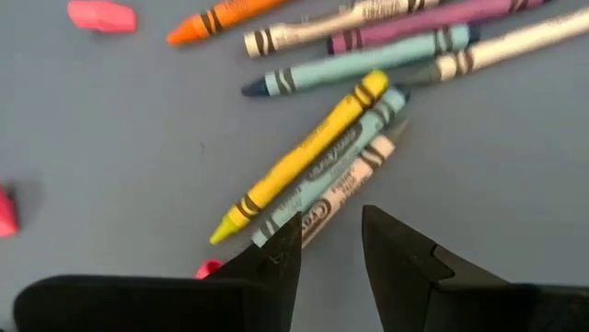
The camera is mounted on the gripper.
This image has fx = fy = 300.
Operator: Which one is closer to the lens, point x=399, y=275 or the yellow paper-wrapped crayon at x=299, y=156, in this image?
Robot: The closer one is point x=399, y=275.
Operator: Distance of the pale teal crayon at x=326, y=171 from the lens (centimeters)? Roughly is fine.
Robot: Roughly 11 centimeters.
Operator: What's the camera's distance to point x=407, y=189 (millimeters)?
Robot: Roughly 112 millimeters.
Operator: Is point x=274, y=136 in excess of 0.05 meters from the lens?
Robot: Yes
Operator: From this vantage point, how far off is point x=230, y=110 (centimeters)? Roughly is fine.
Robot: Maybe 13 centimeters.
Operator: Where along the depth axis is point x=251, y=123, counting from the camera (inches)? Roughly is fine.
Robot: I'd estimate 5 inches.
